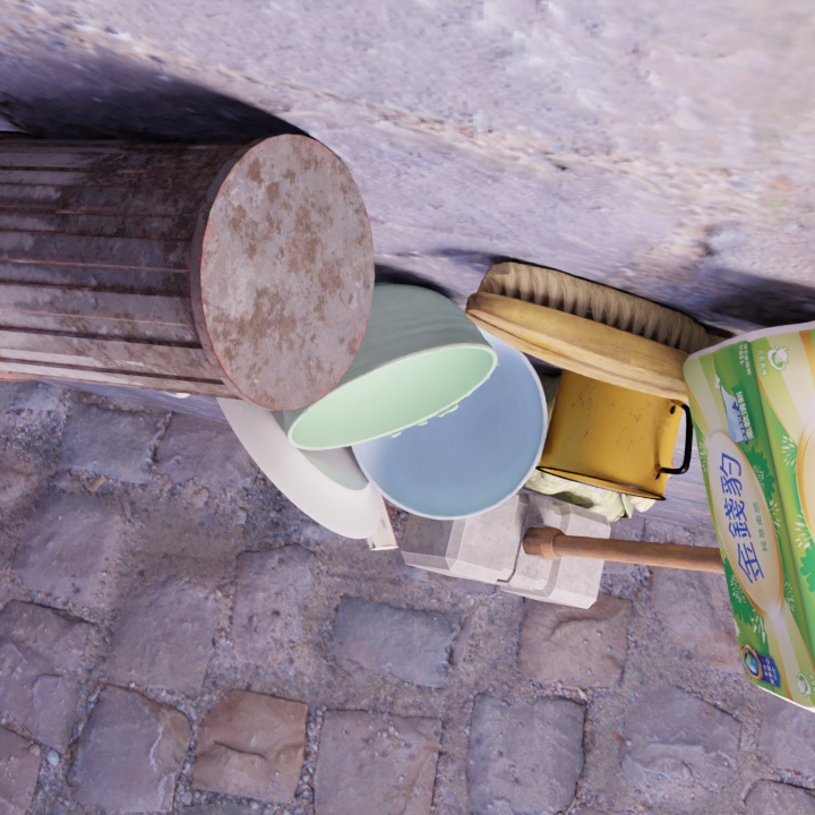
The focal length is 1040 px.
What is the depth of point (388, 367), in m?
0.663
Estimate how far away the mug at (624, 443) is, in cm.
78.2
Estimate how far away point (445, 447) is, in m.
0.768
